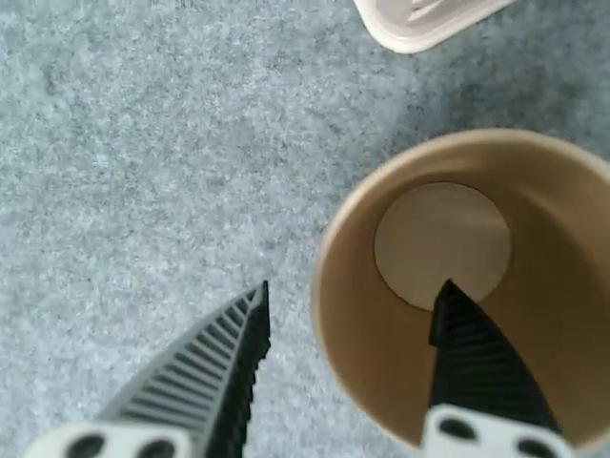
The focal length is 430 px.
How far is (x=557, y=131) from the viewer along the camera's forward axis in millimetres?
158

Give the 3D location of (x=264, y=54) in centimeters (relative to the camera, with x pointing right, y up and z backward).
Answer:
(-1.2, 6.6, -16.9)

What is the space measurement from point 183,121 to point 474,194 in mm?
117

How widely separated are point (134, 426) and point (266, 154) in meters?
0.116

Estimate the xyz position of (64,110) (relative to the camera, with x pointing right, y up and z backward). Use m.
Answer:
(-0.097, 0.048, -0.183)

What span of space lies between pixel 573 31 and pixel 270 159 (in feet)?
0.386

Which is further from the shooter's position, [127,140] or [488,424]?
[127,140]

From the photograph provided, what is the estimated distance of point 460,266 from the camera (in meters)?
0.166

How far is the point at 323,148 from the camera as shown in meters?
0.169

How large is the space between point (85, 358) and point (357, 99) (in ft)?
0.533

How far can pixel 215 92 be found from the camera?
17.3 cm

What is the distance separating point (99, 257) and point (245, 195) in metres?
0.070

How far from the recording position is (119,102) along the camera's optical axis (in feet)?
0.588

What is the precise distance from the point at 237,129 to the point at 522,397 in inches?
5.21

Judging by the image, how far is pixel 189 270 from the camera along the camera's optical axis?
0.180 m

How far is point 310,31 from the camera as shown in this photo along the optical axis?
166 mm

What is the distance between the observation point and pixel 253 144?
172mm

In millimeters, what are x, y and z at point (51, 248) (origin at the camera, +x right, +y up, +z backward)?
(-106, -10, -189)

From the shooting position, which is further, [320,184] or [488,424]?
[320,184]

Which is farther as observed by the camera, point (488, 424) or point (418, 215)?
point (418, 215)

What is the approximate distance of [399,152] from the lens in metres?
0.165
